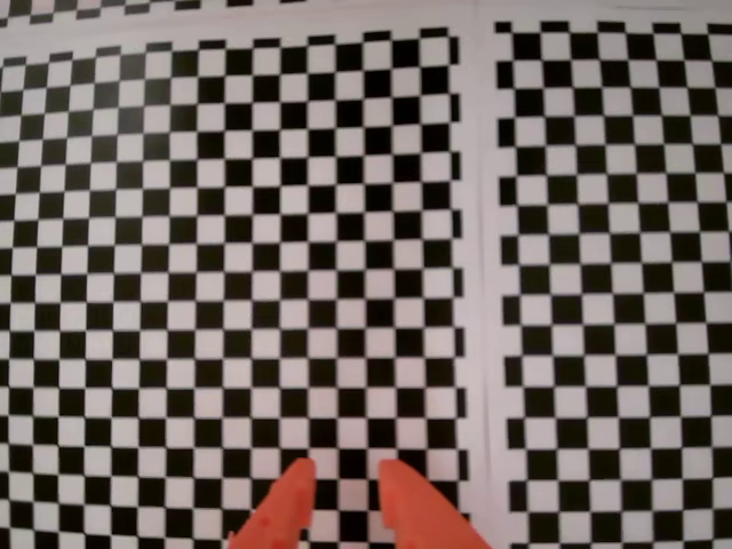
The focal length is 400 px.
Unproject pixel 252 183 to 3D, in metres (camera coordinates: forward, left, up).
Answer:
(0.103, 0.029, 0.025)

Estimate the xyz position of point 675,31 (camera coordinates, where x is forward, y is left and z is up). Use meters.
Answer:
(0.099, -0.079, 0.064)

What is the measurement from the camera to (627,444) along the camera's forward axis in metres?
0.10

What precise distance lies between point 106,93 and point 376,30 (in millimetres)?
73

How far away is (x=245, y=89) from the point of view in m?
0.10

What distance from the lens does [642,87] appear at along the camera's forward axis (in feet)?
0.33

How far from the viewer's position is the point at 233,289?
4.06 inches

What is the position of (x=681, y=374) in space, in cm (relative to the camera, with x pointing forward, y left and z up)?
(9.8, -7.8, -2.3)

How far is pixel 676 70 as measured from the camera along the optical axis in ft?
0.33

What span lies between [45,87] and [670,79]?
0.538 feet

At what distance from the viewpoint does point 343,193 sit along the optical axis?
102 millimetres

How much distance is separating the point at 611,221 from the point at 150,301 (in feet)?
0.39

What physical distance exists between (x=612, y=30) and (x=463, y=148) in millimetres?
48

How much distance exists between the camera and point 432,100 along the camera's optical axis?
102 millimetres

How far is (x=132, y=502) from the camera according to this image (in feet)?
0.34

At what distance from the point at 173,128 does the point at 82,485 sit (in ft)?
0.32

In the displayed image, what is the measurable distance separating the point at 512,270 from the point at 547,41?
0.193 feet

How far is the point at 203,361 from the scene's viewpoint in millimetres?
103
